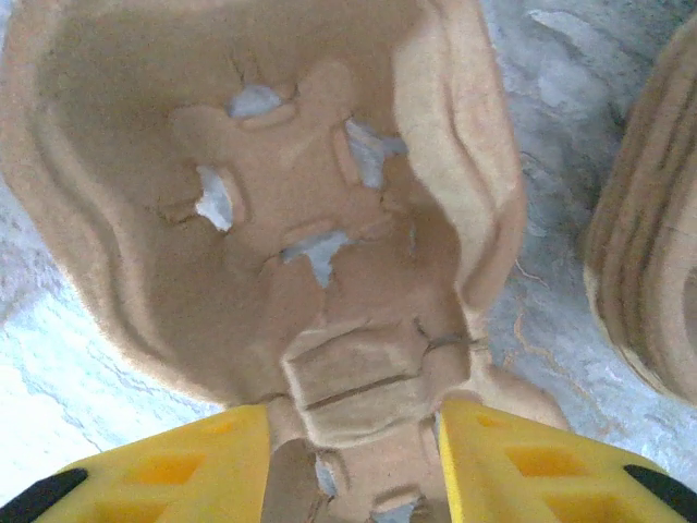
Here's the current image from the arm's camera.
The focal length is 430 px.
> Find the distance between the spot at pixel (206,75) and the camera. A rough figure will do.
Approximately 12 centimetres
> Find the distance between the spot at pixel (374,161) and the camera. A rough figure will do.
Approximately 14 centimetres
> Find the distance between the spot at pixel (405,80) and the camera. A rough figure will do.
Approximately 10 centimetres
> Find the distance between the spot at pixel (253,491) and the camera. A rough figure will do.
Approximately 8 centimetres
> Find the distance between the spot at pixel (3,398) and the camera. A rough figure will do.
Approximately 15 centimetres
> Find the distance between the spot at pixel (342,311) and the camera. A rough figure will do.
Approximately 11 centimetres
